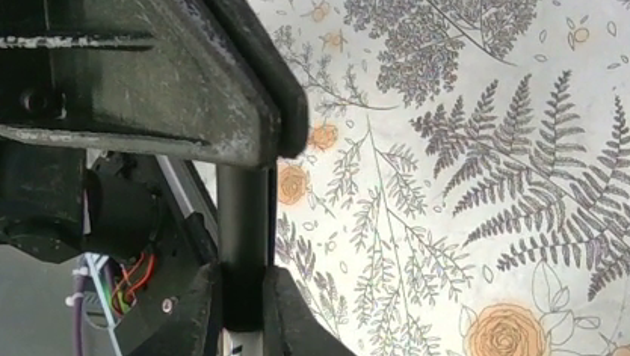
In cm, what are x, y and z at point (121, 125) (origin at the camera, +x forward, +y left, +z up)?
(14.3, 4.3, 1.2)

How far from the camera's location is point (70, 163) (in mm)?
422

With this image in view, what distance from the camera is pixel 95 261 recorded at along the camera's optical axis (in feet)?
1.818

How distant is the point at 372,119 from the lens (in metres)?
0.412

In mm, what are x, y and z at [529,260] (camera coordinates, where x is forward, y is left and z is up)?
(332, -104, -41)

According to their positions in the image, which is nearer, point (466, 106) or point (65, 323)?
point (466, 106)

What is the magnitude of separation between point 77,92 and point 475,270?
250 millimetres

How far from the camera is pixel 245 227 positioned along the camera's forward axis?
5.46 inches

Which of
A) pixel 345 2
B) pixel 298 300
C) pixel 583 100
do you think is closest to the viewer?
pixel 298 300

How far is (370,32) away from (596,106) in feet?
0.500

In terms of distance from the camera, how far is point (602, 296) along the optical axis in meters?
0.309

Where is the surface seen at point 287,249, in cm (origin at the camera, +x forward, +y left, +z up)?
(42.7, 1.9, -4.7)

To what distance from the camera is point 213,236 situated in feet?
1.568

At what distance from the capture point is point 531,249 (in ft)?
1.093

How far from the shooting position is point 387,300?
0.374m

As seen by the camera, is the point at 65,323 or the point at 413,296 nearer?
the point at 413,296

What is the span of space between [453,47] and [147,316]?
0.295 metres

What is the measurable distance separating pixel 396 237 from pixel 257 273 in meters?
0.254

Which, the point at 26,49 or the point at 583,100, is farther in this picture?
the point at 583,100

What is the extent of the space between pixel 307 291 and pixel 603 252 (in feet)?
0.563

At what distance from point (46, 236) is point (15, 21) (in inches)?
11.32

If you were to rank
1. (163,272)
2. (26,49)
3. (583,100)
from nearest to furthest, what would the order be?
(26,49) < (583,100) < (163,272)

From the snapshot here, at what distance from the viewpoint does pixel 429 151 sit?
0.382 metres
